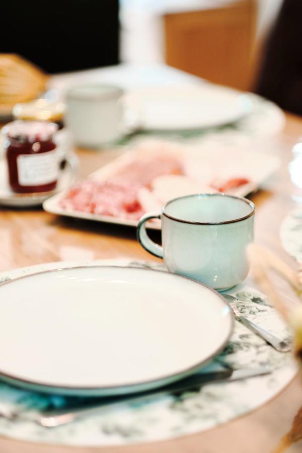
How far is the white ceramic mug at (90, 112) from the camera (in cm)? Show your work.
Edges: (94, 84), (94, 148)
Real size across the view ≈ 10.1 cm
Size in pixels = 148 - 84 = 64 px
Focal length ≈ 980 px
Depth = focal length × real size / size in pixels = 980 × 10.1 / 64 = 154.7 cm
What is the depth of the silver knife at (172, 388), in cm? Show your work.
Edges: (38, 422), (264, 366)
Real size across the view ≈ 21.4 cm
Size in pixels = √((264 - 38)² + (422 - 366)²) = 233 px
Depth = focal length × real size / size in pixels = 980 × 21.4 / 233 = 90.0 cm
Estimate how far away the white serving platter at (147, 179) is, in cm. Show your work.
Edges: (45, 210), (265, 152)
Real size across the view ≈ 31.3 cm
Size in pixels = √((265 - 45)² + (210 - 152)²) = 228 px
Depth = focal length × real size / size in pixels = 980 × 31.3 / 228 = 134.5 cm
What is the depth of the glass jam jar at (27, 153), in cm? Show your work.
Edges: (30, 121), (30, 194)
Real size across the view ≈ 9.7 cm
Size in pixels = 194 - 121 = 73 px
Depth = focal length × real size / size in pixels = 980 × 9.7 / 73 = 130.2 cm
